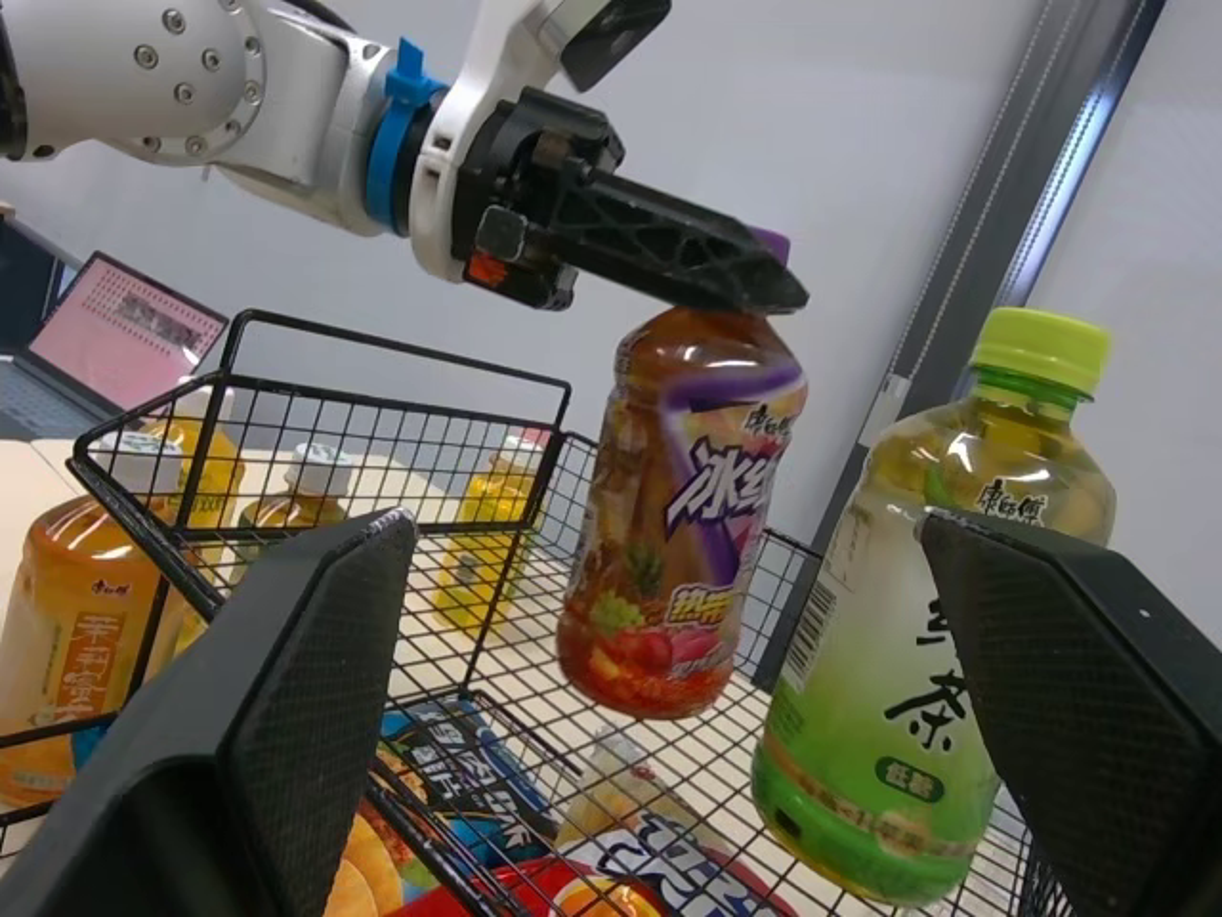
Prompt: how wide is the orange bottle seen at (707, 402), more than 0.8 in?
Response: Yes.

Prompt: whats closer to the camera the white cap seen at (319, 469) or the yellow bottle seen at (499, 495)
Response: The white cap.

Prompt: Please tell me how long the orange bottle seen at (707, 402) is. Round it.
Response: 5 in.

